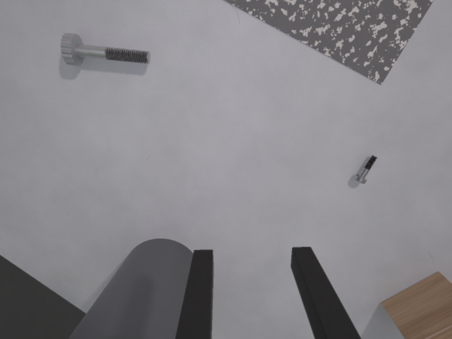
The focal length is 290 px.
1. 4 centimeters forward along the gripper axis — would that still leave it short of the block?
Yes
2. Given the wrist camera frame, should the end effector be moved up or down to point directly at the cup?
down
3. Ignoring left-right and up-down, how far ahead of the fingers along the gripper's pointing direction is the cup? I need it in centimetres. Just the number.
5
4. Pixel x=402, y=297, pixel x=262, y=290: which is nearer to the fingertips?
pixel x=262, y=290
5. How far is the bolt @ x=365, y=171 from the end of the gripper fingers? I need it in centimetres. Just the number.
15
6. how far ahead along the gripper direction is the bolt @ x=80, y=51
I need it in centimetres. Just the number.
11
7. Is the target, the cup, left or right of where the fingers are?
left
8. Looking at the gripper, is the bolt @ x=80, y=51 off to its left or its right?
left
